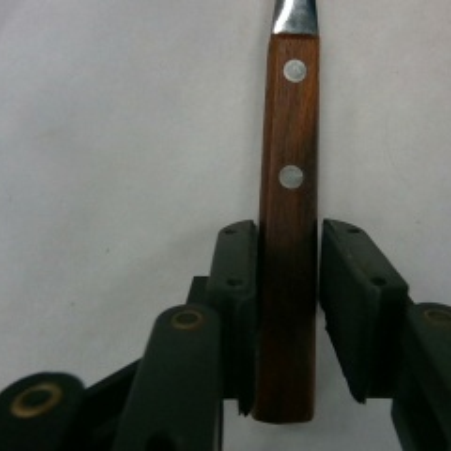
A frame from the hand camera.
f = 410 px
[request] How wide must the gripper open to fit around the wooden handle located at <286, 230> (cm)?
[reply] 1.3
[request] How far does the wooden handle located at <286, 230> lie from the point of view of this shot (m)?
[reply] 0.091
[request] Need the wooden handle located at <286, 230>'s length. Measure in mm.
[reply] 86
